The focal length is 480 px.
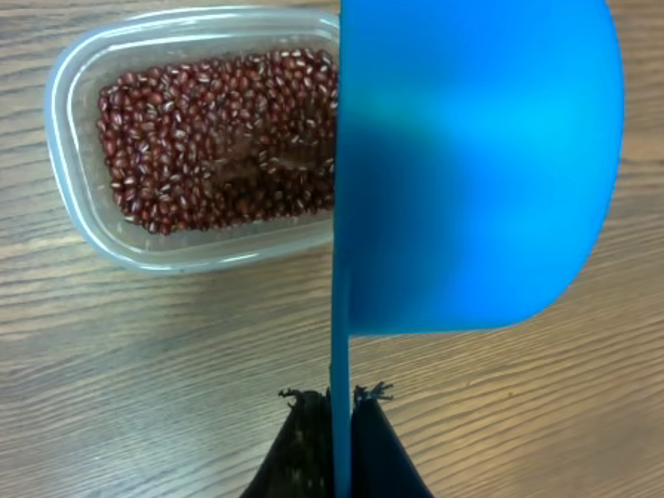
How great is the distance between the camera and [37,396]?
0.290 metres

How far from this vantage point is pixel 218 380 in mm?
319

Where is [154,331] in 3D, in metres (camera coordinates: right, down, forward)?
(-0.110, 0.051, 0.303)

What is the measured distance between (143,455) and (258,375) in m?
0.087

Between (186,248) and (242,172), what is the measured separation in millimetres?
55

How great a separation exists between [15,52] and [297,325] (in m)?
0.224

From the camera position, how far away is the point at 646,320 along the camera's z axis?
420 mm

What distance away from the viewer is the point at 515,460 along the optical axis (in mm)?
401

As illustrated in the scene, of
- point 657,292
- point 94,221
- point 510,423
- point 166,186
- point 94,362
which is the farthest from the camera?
point 657,292

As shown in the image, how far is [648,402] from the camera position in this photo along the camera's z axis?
1.431ft

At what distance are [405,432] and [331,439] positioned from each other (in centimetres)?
31.9

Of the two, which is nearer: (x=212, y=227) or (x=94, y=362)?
(x=212, y=227)

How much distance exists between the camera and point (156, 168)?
0.260 metres

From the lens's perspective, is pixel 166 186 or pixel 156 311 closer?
pixel 166 186

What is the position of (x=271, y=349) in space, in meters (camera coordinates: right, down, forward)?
(-0.040, 0.067, 0.326)

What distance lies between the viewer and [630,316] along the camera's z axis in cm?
41.4

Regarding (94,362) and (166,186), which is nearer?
(166,186)

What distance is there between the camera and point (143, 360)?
0.303 metres

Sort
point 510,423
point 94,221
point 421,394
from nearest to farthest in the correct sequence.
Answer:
point 94,221, point 421,394, point 510,423

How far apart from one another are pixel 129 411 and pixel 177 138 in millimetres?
173

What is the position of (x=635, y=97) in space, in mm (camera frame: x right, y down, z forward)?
(248, -124, 379)

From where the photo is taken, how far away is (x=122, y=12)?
27.0 cm

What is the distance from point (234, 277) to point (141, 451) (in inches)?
4.96
